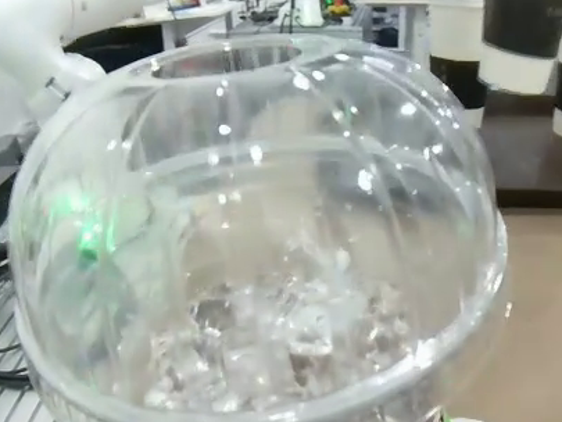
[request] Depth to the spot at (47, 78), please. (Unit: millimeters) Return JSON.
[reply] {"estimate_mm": 552}
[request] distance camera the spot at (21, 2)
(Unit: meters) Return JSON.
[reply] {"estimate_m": 0.500}
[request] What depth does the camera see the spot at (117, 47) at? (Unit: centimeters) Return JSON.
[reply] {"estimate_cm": 225.1}
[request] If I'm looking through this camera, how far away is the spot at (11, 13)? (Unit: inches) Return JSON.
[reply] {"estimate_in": 19.5}
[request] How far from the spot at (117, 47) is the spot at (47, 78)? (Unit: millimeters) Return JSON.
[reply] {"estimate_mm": 1880}
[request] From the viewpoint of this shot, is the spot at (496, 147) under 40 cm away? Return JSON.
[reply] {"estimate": false}
